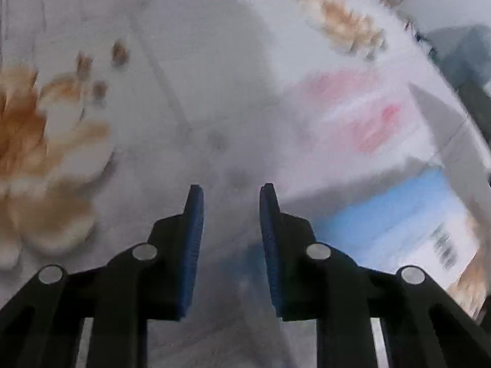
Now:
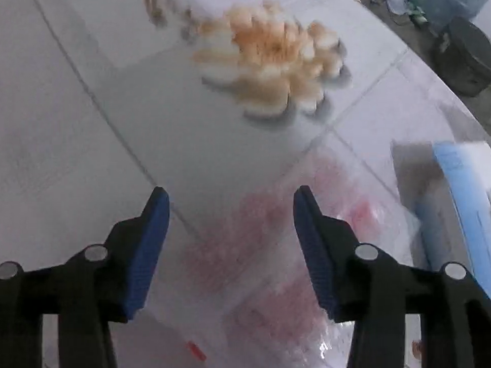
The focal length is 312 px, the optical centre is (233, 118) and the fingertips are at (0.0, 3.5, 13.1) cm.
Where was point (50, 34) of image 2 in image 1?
out of view
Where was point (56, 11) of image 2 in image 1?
out of view
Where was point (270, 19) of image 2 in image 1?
[342, 4]
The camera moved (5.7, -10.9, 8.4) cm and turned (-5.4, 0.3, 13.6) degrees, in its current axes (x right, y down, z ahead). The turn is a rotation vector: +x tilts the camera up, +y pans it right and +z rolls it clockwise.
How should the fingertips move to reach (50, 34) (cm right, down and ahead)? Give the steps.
In image 1: out of view, so can't triangulate
Estimated depth ≈ 17.8 cm
Right of the camera ≈ -12.2 cm
Down from the camera ≈ -5.6 cm
From the fingertips = (right, down, depth) − fingertips = (-12.2, -5.6, 17.8) − (0.0, 3.5, 13.1) = (-12.2, -9.1, 4.7) cm
Would the fingertips close on that exact spot? no
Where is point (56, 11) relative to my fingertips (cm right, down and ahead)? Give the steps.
In image 1: out of view, so can't triangulate
Estimated depth ≈ 18.9 cm
Right of the camera ≈ -12.8 cm
Down from the camera ≈ -7.7 cm
From the fingertips = (right, down, depth) − fingertips = (-12.8, -7.7, 18.9) − (0.0, 3.5, 13.1) = (-12.8, -11.2, 5.8) cm
Would the fingertips close on that exact spot? no
